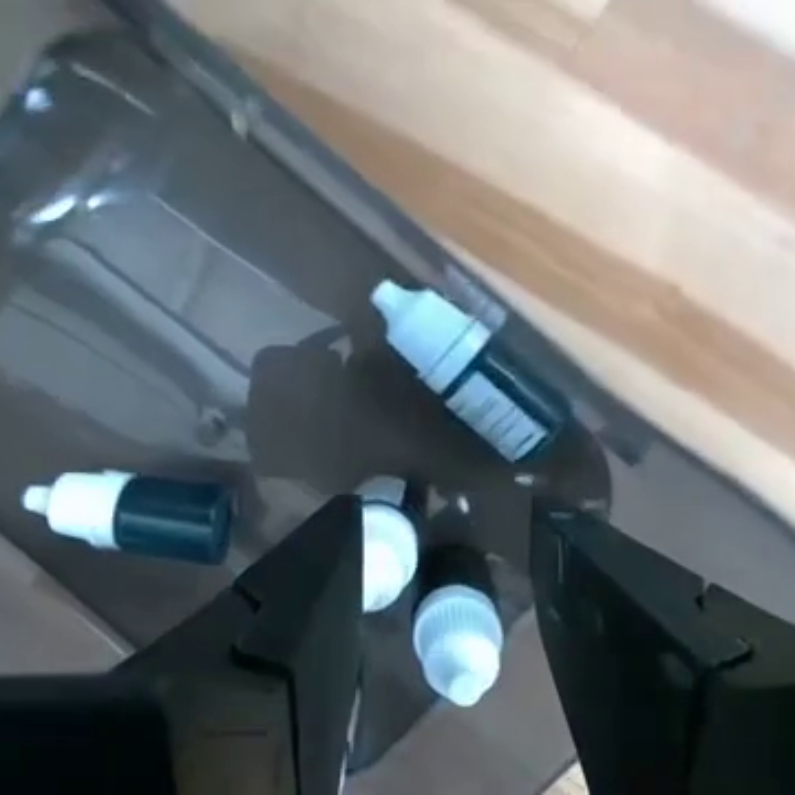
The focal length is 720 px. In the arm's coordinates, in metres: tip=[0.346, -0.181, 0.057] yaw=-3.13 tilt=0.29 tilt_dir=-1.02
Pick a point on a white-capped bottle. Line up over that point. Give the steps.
White-capped bottle: pixel (456, 630)
Going straight down, the gripper lands at: (470, 449)
Error right in the image ≈ 0.000 m
Error up in the image ≈ -0.029 m
Image right, in the arm's axes = (cos(yaw), sin(yaw)) = (cos(-3.13), sin(-3.13)) = (-1.000, -0.012)
Image up, in the arm's axes = (-sin(yaw), cos(yaw)) = (0.012, -1.000)
Move = error right * image right + error up * image up = 0.000 * (-1.000, -0.012) + (-0.029) * (0.012, -1.000) = (0.000, 0.029) m
Target = tip + move = (0.346, -0.181) + (0.000, 0.029) = (0.346, -0.152) m
Distance to move = sqrt(0.000^2 + 0.029^2) = 0.029 m
Lined up already (within 0.02 m)? 0.029 >= 0.02, so no
